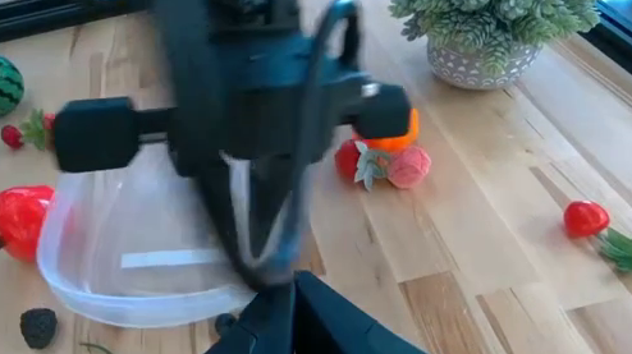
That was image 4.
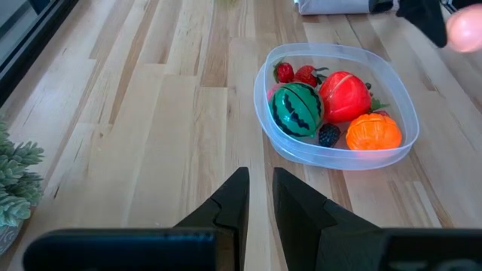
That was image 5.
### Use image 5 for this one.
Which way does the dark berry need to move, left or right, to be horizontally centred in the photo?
left

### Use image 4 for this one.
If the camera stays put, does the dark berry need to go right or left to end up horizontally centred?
right

